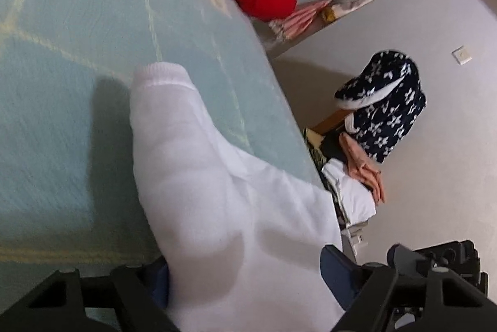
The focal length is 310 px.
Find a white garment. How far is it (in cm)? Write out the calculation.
Pixel: (356, 199)
Opposite edges: (332, 158), (367, 219)
Size in the image = √((367 - 332)² + (219 - 158)²) = 70 px
Real size ≈ 28.0 cm
Distance from the camera = focal length · real size / size in the image = 310 · 28.0 / 70 = 124.0 cm
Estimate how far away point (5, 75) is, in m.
0.13
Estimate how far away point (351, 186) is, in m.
1.13
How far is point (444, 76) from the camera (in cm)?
135.5
